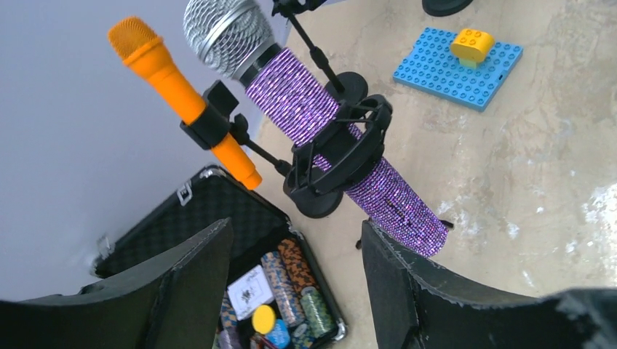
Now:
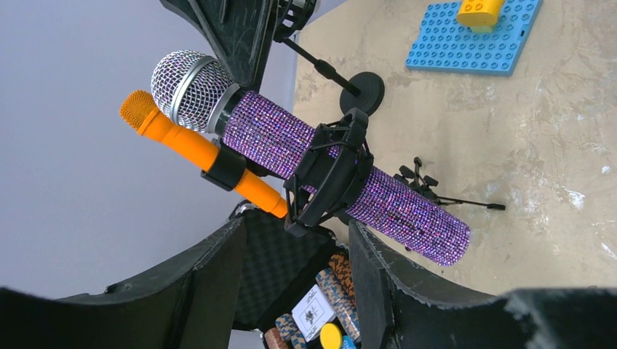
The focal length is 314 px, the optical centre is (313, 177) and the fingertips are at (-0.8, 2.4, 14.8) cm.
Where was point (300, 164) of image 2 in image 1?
[321, 132]
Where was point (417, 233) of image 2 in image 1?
[405, 224]
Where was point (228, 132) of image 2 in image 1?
[257, 83]
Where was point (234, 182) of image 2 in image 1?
[214, 143]
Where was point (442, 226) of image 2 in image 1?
[427, 222]
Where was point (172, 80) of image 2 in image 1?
[214, 12]
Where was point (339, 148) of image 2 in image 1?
[365, 126]
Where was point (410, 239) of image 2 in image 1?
[397, 228]
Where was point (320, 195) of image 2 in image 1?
[340, 165]
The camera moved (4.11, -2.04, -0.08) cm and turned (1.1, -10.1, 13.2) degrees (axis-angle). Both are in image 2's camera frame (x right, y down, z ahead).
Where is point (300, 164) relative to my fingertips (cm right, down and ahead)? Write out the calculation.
Match in image 1: (321, 132)
Lens distortion: small
Corrected for the turn = (321, 132) rotated by (-1.1, 10.1, -13.2) degrees = (367, 130)
Disparity in x = 367 - 300 = 67 px
Pixels from centre = 367 - 313 = 54 px
Depth = (focal length · move right - pixels from centre · move ahead) / disparity = (314 · 4.11 - 54 · (-0.08)) / 67 = (1290.54 - (-4.32)) / 67 = 1294.86 / 67 = 19.3 cm
Right of the camera = (x - centre x) · depth / focal length = (300 - 313) · 19.3 / 314 = -0.8 cm
Down from the camera = (y - centre y) · depth / focal length = (164 - 177) · 19.3 / 314 = -0.8 cm
Offset = (right, down, depth) - fingertips = (-0.8, -0.8, 19.3) - (-0.8, 2.4, 14.8) = (0.0, -3.2, 4.5) cm
If I closed now, would that point be between the fingertips? no
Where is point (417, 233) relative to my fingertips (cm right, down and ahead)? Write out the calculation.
Match in image 1: (405, 224)
Lens distortion: small
Corrected for the turn = (405, 224) rotated by (-1.1, 10.1, -13.2) degrees = (479, 203)
Disparity in x = 479 - 417 = 62 px
Pixels from centre = 479 - 313 = 166 px
Depth = (focal length · move right - pixels from centre · move ahead) / disparity = (314 · 4.11 - 166 · (-0.08)) / 62 = (1290.54 - (-13.28)) / 62 = 1303.82 / 62 = 21.0 cm
Right of the camera = (x - centre x) · depth / focal length = (417 - 313) · 21.0 / 314 = 7.0 cm
Down from the camera = (y - centre y) · depth / focal length = (233 - 177) · 21.0 / 314 = 3.7 cm
Offset = (right, down, depth) - fingertips = (7.0, 3.7, 21.0) - (-0.8, 2.4, 14.8) = (7.8, 1.3, 6.2) cm
If I closed now, would that point be between the fingertips? no
